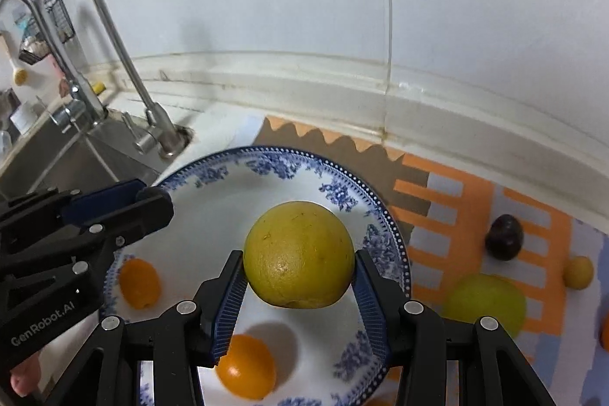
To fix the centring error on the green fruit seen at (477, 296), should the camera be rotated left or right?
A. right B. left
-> A
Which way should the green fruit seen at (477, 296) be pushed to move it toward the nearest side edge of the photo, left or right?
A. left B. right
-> B
